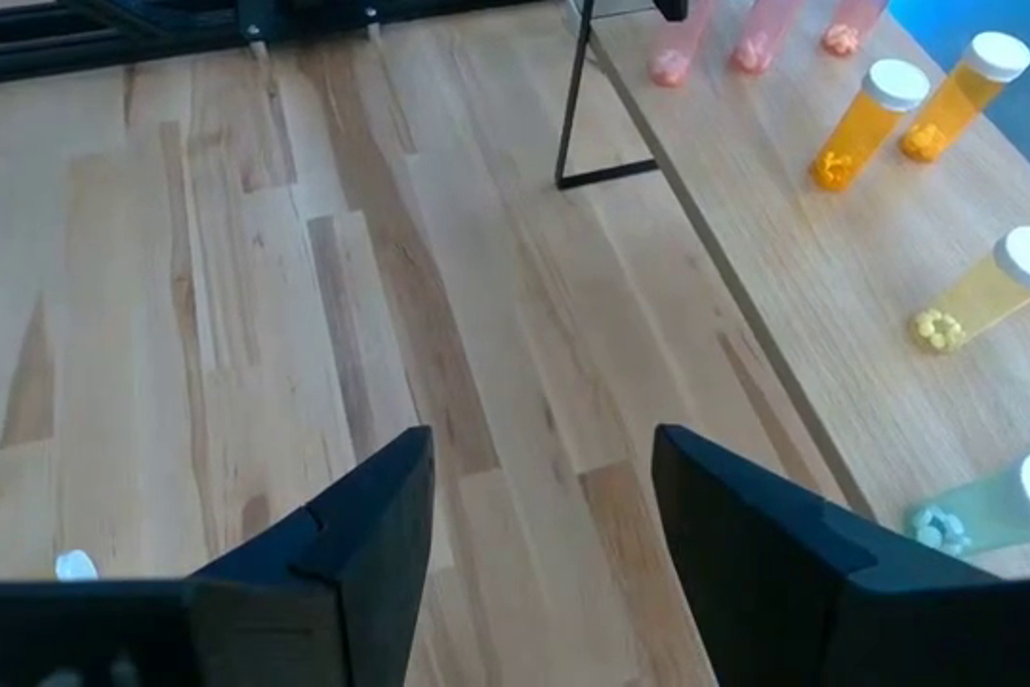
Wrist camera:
Operator: If the camera photo were rotated 180 degrees, which side of the yellow bottle at x=998, y=58 would the pink-bodied medicine bottle at x=760, y=29 appear on: left or right?
Robot: right
Operator: Would someone who claims the pink-bodied medicine bottle at x=760, y=29 lies left of the image centre be mistaken?
Robot: yes
